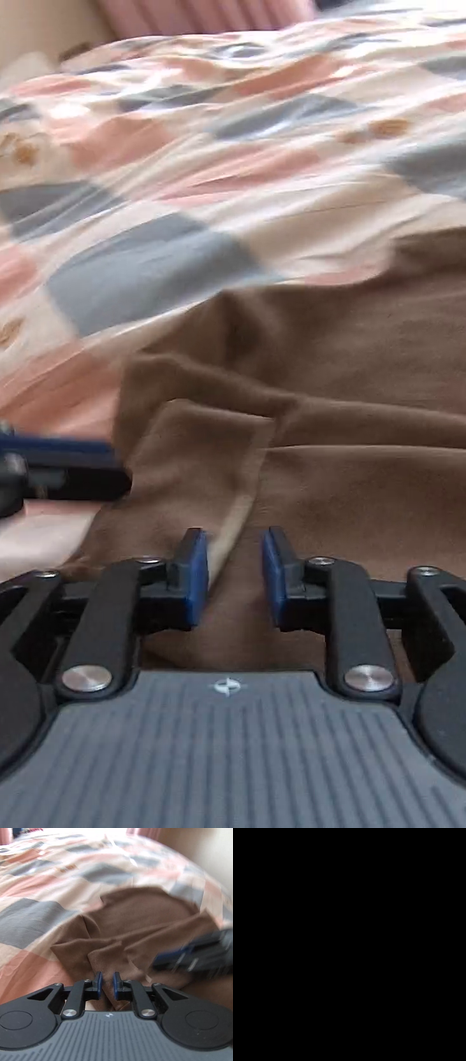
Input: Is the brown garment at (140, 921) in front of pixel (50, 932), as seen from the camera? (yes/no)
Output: no
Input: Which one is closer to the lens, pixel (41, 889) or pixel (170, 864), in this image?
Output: pixel (41, 889)
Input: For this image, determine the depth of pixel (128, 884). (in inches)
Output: 13.9
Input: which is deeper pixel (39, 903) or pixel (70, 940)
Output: pixel (39, 903)
